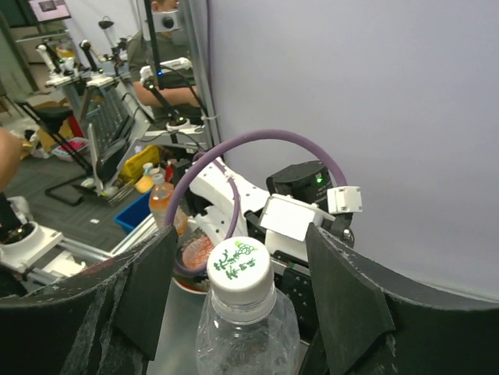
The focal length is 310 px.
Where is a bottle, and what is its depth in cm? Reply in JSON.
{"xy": [248, 335], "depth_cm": 15.2}
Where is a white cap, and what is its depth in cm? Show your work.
Pixel: (239, 269)
Edge pixels: (233, 237), (249, 321)
Size in the image = √((249 - 233)² + (321 - 237)²) = 86 px
True size ≈ 3.9 cm
Depth = focal length · true size / size in the image = 310 · 3.9 / 86 = 14.1 cm
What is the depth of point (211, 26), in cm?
64.6
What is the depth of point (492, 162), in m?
0.553
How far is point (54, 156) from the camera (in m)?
3.418
